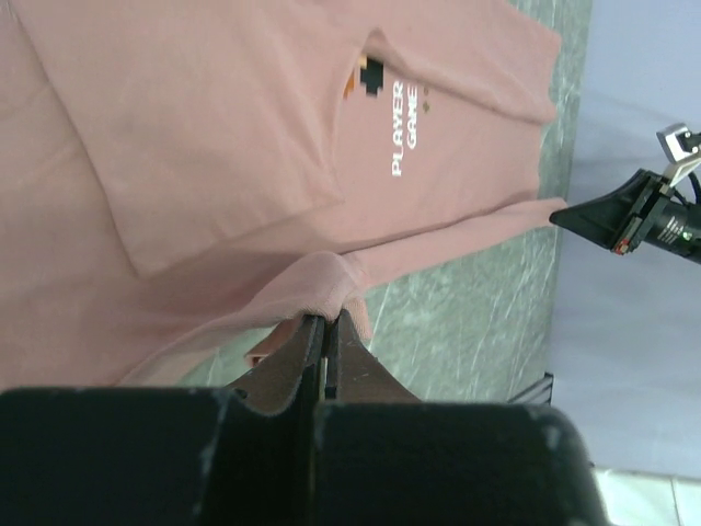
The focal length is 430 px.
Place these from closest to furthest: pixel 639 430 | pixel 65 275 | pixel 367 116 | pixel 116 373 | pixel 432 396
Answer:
pixel 65 275, pixel 116 373, pixel 367 116, pixel 432 396, pixel 639 430

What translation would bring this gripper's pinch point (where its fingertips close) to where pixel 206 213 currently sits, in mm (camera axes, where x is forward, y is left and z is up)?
(113, 81, 50)

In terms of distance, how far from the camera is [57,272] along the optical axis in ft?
0.71

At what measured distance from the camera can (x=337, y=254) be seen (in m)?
0.33

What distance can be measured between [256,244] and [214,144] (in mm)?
72

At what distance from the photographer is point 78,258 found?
220 mm

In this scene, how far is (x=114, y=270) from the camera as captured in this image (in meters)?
0.23

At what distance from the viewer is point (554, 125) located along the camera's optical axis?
0.63 m

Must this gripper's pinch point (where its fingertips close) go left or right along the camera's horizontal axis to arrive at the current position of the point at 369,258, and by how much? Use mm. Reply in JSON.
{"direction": "right", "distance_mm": 24}

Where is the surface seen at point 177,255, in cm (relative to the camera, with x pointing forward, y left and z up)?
(25.7, 10.3, 0.6)

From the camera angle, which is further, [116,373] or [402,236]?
[402,236]

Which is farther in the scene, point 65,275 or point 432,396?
point 432,396

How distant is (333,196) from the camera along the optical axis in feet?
1.07

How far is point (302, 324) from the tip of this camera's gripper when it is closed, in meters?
0.03

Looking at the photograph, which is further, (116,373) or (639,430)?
(639,430)

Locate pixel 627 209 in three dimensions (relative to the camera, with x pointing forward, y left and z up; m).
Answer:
(0.510, -0.334, 0.067)

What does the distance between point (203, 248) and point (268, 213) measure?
51 mm

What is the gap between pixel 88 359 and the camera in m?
0.23

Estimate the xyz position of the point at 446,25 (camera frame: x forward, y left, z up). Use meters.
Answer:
(0.404, -0.092, 0.228)

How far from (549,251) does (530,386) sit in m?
0.23

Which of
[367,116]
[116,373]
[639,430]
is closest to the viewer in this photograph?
[116,373]

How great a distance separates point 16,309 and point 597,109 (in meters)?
0.80

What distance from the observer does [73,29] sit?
20.1 centimetres

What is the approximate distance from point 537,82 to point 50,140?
55.1 centimetres

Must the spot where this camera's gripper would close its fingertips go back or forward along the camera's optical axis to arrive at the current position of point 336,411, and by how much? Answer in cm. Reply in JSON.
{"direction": "back", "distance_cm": 11.6}

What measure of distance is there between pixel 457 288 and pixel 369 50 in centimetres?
27.8

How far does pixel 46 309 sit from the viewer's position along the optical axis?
0.21 m
